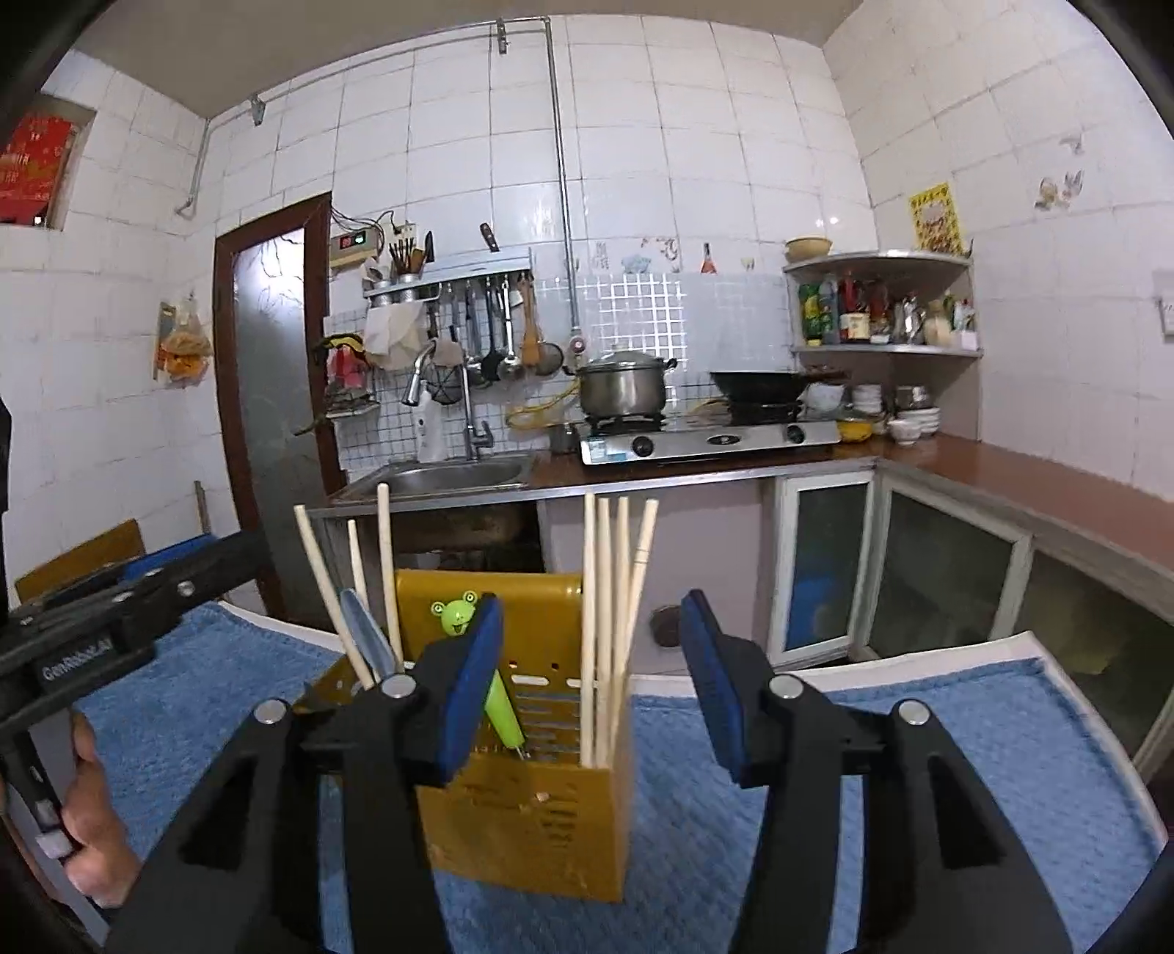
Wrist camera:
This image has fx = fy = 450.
<question>How should the stove located at (679, 439) be displaced, using the camera's left/right, up/down and forward/back directions, so that it sits where the steel pot located at (625, 382) is?</question>
<answer>left 12.5 cm, up 15.5 cm and forward 7.2 cm</answer>
<question>Considering the gripper fingers open to 10 cm, is the steel pot located at (625, 382) narrow enough to fit between them?</question>
<answer>nope</answer>
